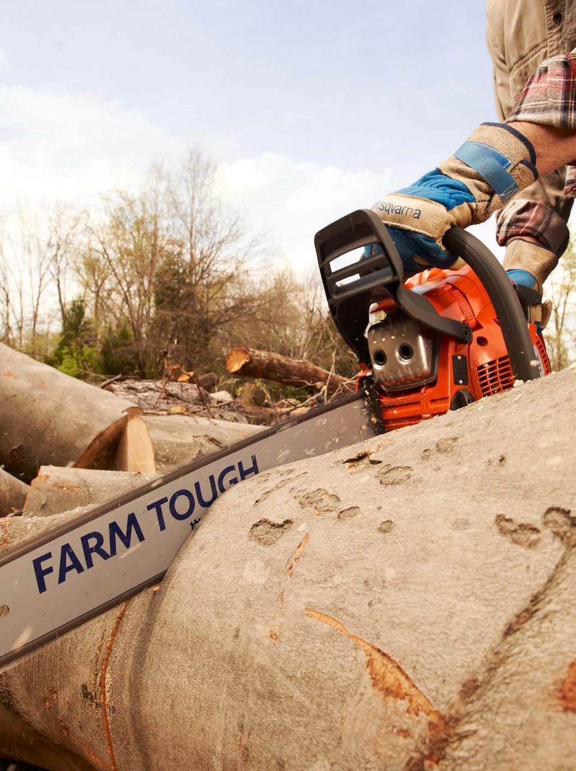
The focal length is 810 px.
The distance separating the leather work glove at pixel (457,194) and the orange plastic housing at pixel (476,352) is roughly 18.2 centimetres.
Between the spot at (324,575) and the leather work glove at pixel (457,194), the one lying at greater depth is the leather work glove at pixel (457,194).
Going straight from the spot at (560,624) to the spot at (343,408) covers 44.1 centimetres.
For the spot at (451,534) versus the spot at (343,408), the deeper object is the spot at (343,408).
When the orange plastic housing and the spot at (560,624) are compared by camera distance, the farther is the orange plastic housing.
